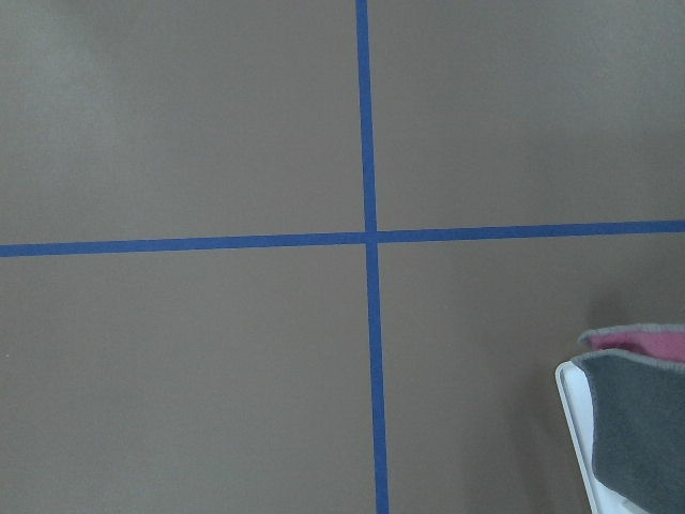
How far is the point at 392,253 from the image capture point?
418mm

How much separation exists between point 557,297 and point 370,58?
0.849ft

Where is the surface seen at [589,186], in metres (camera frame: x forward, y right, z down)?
(0.420, 0.208, -0.062)

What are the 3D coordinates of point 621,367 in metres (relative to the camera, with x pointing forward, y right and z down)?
(0.331, 0.186, 0.072)

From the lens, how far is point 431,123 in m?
0.429

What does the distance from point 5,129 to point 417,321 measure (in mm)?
398

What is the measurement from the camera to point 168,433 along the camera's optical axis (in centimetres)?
40.8

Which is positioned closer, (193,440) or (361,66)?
(193,440)

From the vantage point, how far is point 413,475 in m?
0.400

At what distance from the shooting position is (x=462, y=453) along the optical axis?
1.313ft

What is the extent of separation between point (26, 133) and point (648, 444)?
0.544 metres

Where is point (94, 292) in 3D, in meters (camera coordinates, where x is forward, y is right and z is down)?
(0.421, -0.210, 0.028)

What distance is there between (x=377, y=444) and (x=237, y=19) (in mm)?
386

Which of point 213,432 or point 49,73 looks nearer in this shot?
point 213,432

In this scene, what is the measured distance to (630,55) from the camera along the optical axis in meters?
0.431

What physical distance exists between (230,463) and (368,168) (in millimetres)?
269

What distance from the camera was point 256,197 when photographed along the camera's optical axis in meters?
0.426

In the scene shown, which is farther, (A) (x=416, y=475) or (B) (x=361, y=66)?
(B) (x=361, y=66)

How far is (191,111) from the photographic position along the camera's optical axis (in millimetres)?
436

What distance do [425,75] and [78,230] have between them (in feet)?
1.076

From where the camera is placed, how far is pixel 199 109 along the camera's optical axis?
43.6 cm
